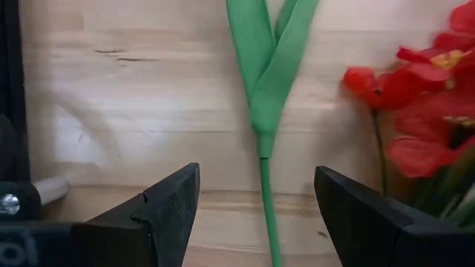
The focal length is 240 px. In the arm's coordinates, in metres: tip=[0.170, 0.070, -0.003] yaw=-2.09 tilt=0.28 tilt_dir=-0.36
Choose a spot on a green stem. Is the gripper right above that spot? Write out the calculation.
Green stem: at (266, 194)
Where the gripper would land: (261, 176)
Offset right in the picture: about 0.003 m
Offset up in the picture: about -0.009 m
Picture right, in the arm's axes = (cos(yaw), sin(yaw)) = (cos(-2.09), sin(-2.09)) = (-0.496, -0.868)
Picture up, in the arm's axes = (-sin(yaw), cos(yaw)) = (0.868, -0.496)
Move = offset right * picture right + offset up * picture up = 0.003 * (-0.496, -0.868) + (-0.009) * (0.868, -0.496) = (-0.009, 0.002) m
New position = tip + move = (0.170, 0.070) + (-0.009, 0.002) = (0.161, 0.072) m
Length of the move = sqrt((-0.009)^2 + 0.002^2) = 0.009 m
Lined up (within 0.02 m)? 0.009 < 0.02, so yes
